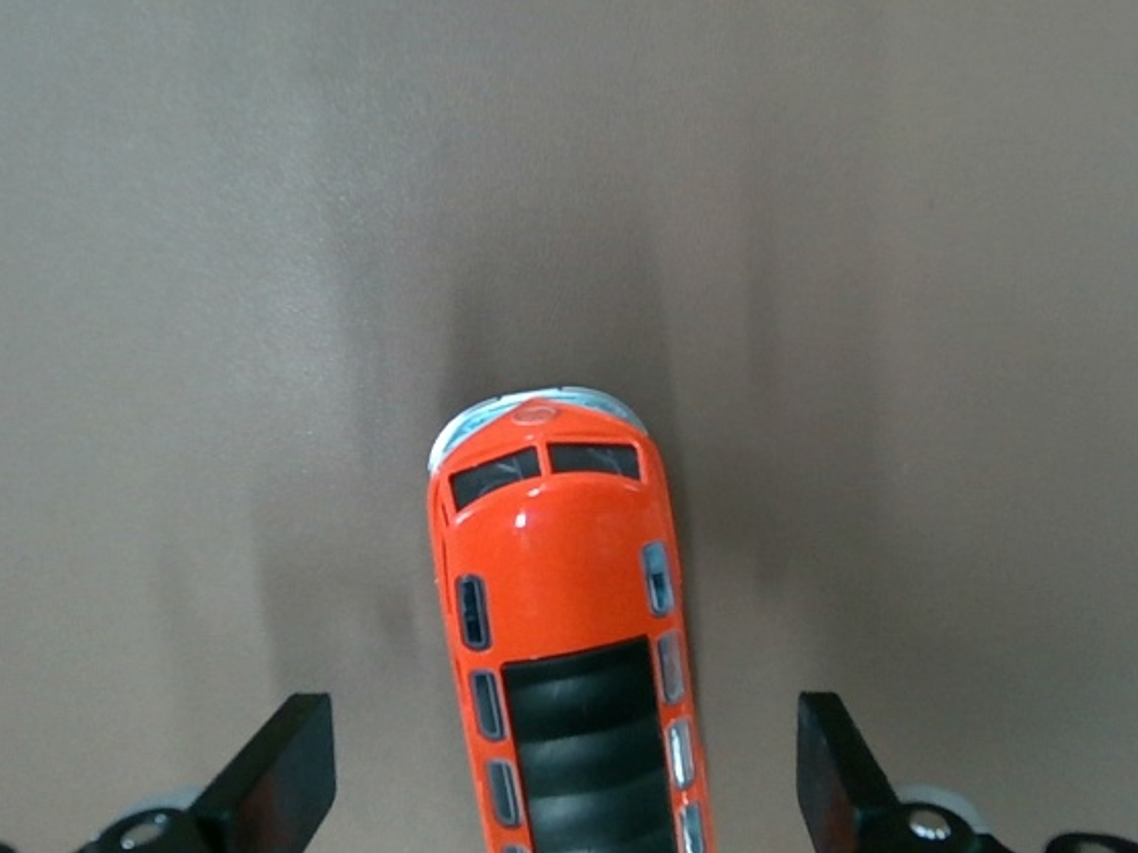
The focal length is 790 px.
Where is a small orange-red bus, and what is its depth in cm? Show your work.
Location: (558, 575)
Edges: (452, 663), (684, 631)
Size in the image = √((684 - 452)² + (663 - 631)²) = 234 px
Actual size ≈ 4.5 cm
Depth = focal length · actual size / size in the image = 790 · 4.5 / 234 = 15.2 cm
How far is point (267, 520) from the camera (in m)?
0.181
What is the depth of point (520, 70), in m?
0.178
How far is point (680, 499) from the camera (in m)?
0.197
